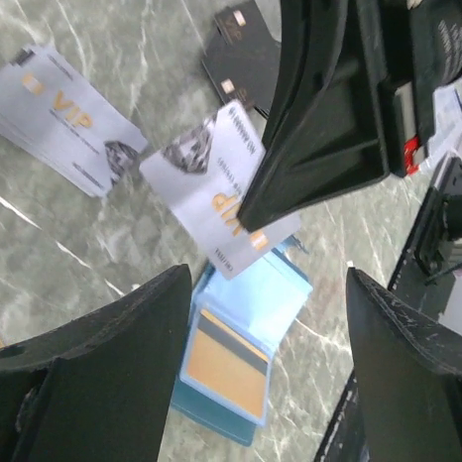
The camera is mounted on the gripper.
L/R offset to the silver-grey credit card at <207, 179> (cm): 3.1 left
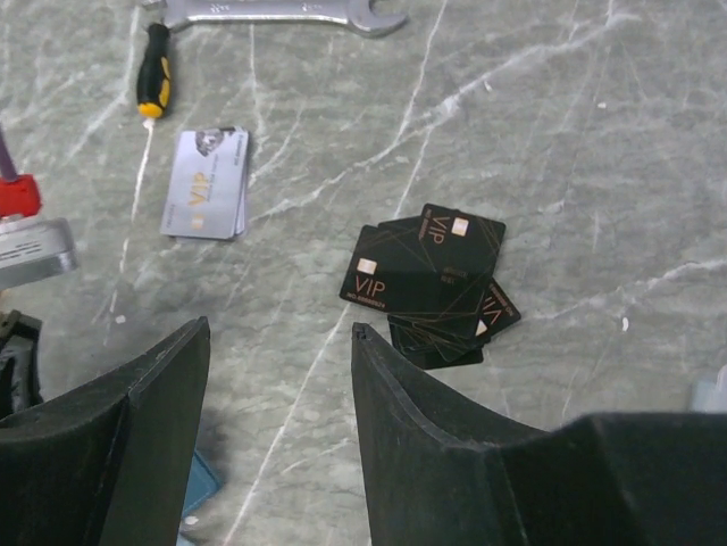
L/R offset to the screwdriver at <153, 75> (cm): 10.7 left
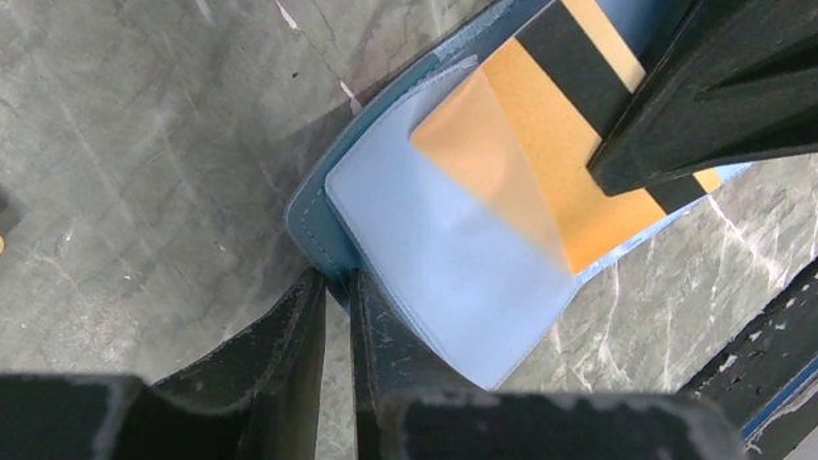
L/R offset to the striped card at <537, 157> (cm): 5.4 right
